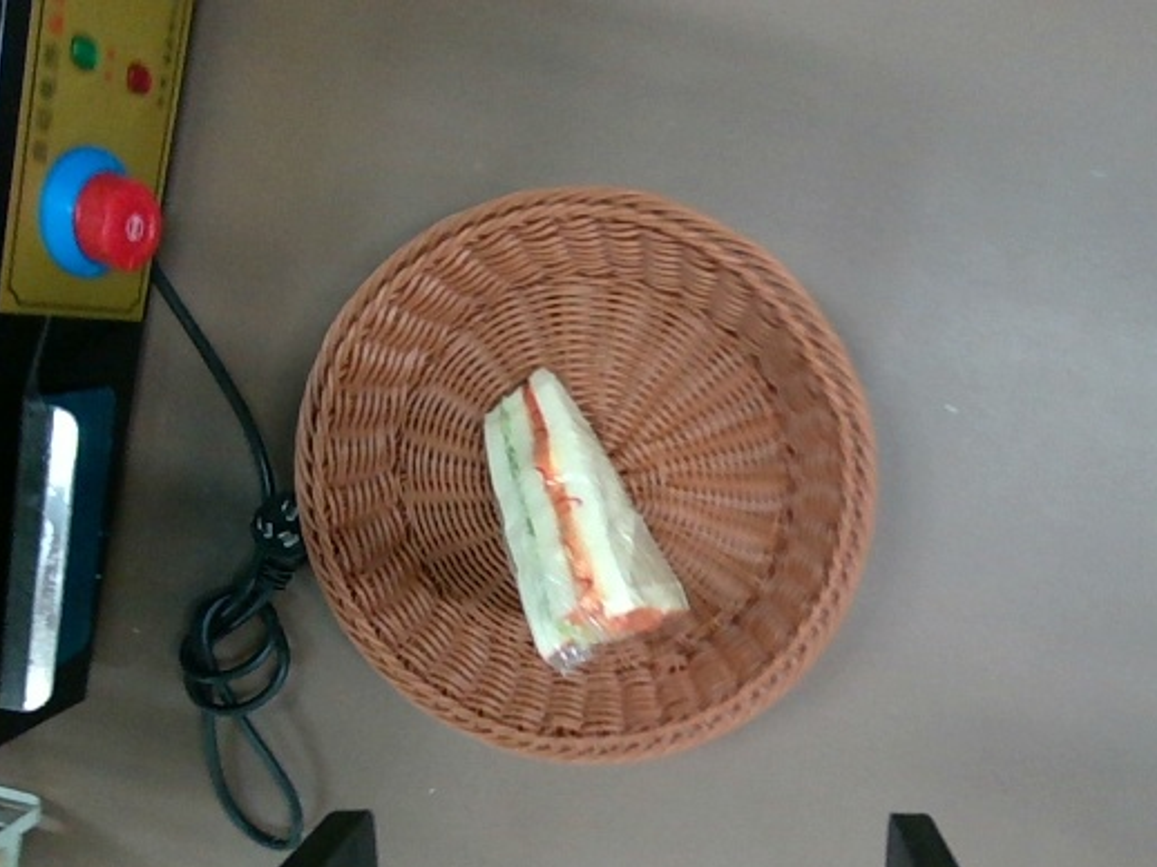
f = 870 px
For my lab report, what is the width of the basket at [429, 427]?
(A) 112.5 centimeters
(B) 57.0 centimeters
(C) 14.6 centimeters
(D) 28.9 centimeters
D
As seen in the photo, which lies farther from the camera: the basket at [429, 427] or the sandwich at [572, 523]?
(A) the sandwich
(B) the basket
B
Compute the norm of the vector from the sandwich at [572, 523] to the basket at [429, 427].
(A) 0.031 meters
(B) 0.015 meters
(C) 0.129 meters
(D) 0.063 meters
C
